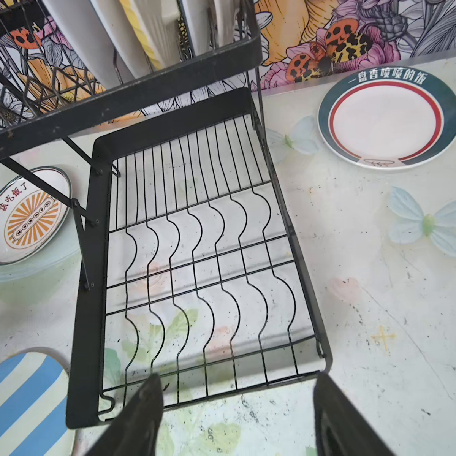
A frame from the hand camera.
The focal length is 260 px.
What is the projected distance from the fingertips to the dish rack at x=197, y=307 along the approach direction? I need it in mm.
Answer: 216
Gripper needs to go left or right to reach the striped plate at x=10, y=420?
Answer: left
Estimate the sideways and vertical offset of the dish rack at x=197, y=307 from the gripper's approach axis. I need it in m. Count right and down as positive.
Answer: [-0.051, 0.148]
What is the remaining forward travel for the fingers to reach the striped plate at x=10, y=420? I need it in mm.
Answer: 155
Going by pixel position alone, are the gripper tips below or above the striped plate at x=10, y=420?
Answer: above
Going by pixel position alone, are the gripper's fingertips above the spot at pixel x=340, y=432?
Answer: yes
